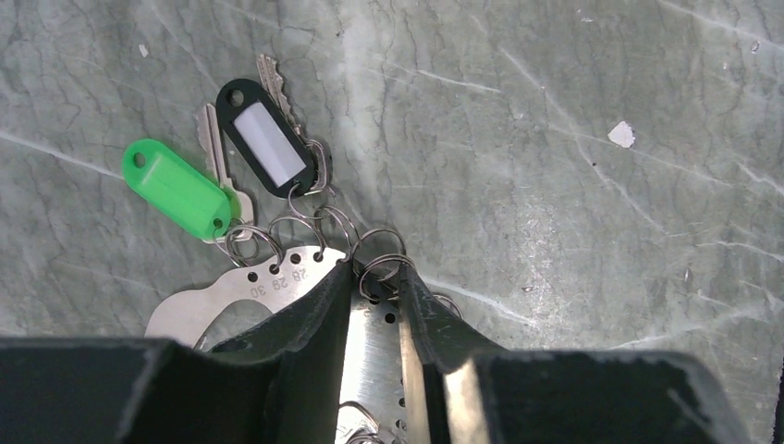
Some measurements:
Estimate the green tag at [162, 178]'s real width, not how big it looks in the image. (Unit: centimeters) Roughly is fine. 2
Longest visible extent of the green tag at [162, 178]? (Unit: centimeters) Roughly is fine. 5
